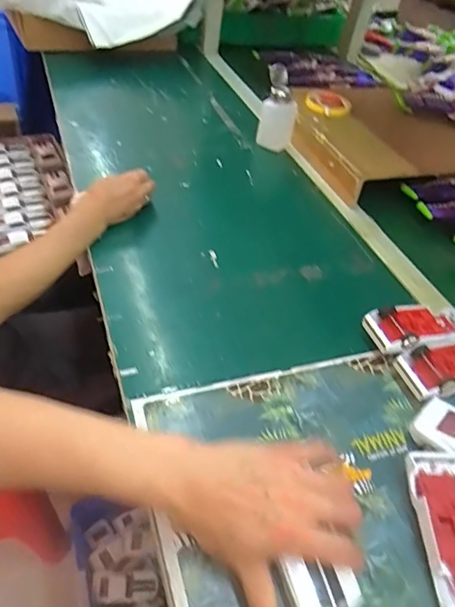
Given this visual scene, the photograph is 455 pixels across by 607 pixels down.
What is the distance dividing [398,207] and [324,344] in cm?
33.4

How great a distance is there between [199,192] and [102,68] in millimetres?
546

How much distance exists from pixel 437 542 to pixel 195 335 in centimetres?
31.0

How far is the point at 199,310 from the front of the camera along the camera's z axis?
58.7 cm

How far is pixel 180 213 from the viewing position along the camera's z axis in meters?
0.722

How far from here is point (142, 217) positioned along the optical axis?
0.714 metres

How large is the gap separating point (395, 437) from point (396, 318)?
0.151 meters

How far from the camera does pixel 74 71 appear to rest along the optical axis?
1.107m

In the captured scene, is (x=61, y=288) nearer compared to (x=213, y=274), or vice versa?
(x=213, y=274)

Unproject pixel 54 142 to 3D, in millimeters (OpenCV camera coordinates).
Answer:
(-470, -436, 1294)

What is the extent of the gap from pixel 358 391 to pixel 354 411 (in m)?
0.028

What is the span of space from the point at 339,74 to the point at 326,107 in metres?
0.416

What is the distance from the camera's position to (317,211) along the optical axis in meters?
0.775

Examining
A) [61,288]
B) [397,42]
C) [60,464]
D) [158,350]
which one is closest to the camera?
[60,464]

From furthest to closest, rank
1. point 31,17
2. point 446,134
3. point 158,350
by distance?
1. point 31,17
2. point 446,134
3. point 158,350

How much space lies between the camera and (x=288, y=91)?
0.848m

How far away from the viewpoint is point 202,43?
1269 millimetres

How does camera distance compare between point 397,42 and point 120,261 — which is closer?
point 120,261

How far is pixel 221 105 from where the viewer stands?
1002 millimetres

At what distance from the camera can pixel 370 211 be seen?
782 millimetres

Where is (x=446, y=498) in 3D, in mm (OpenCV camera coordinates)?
(189, 169, 413)

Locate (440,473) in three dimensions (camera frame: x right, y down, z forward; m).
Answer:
(0.193, 0.154, 0.433)

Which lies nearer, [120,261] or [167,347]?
[167,347]
